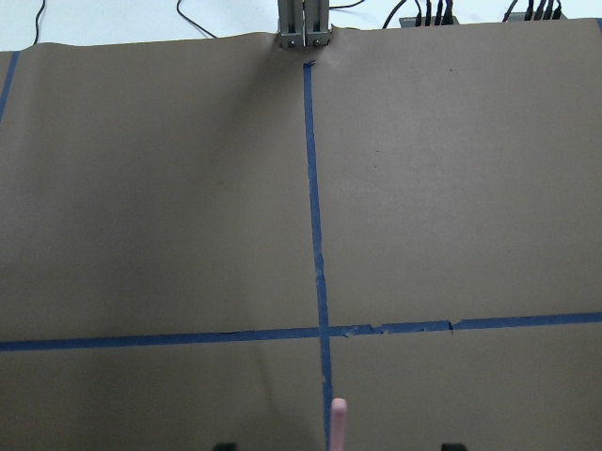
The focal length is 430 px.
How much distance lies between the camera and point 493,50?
571mm

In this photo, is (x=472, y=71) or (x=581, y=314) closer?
(x=581, y=314)

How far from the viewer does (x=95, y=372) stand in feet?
1.409

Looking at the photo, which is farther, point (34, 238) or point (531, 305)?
point (34, 238)

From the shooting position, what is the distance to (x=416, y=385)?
41.4 centimetres

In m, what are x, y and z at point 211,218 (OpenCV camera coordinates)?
(-0.103, -0.006, 0.491)

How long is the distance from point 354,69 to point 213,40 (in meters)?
0.198

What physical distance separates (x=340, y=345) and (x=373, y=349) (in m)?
0.033

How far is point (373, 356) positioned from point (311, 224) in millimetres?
154

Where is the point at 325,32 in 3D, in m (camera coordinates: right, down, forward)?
(0.031, -0.248, 0.561)

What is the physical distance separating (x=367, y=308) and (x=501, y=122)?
0.285m

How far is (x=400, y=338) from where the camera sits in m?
0.432

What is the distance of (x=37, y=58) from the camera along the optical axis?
0.593 metres

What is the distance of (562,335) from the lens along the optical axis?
42.7 centimetres

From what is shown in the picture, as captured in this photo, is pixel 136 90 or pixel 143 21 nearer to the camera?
pixel 136 90

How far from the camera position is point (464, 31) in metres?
0.586

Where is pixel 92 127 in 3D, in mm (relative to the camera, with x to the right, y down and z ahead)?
(-263, -121, 545)

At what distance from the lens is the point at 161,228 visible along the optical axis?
48.8 centimetres

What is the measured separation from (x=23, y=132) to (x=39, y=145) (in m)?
0.031

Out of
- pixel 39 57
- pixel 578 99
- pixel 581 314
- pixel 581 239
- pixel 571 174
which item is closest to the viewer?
pixel 581 314

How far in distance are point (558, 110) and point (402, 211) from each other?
242 millimetres

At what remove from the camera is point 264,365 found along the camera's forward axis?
0.427m

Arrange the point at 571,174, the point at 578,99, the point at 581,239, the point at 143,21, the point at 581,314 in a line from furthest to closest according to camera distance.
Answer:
the point at 143,21, the point at 578,99, the point at 571,174, the point at 581,239, the point at 581,314
